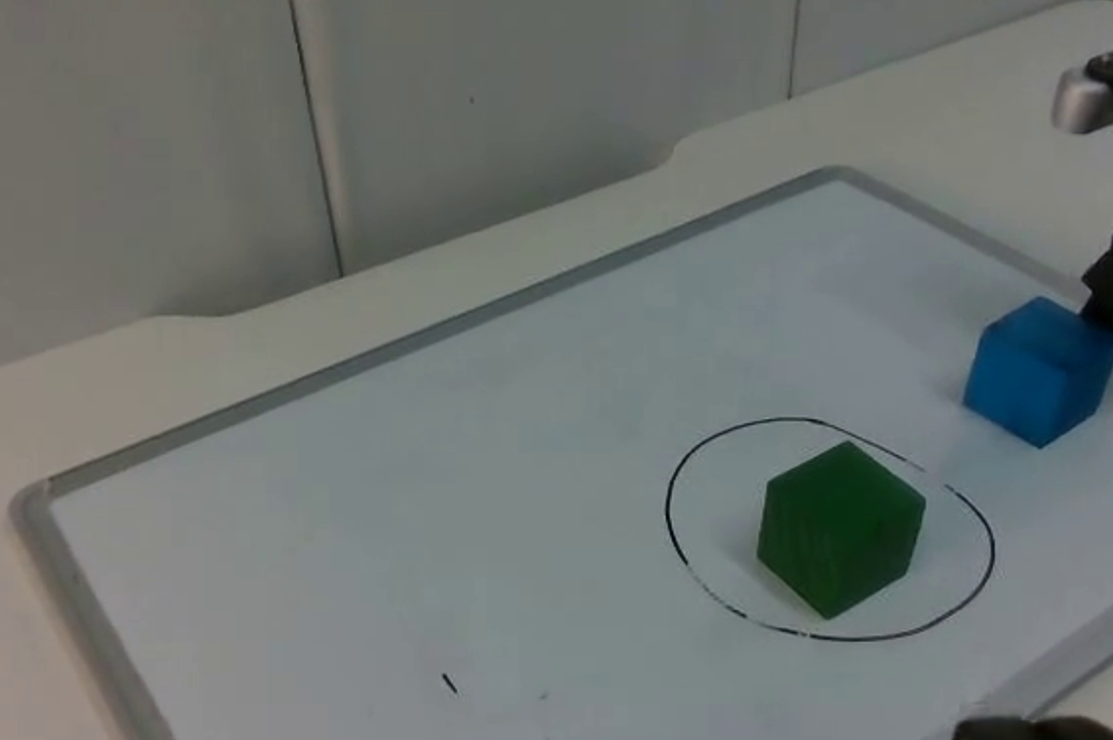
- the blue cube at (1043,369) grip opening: 7.1 cm
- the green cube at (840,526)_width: 7.1 cm
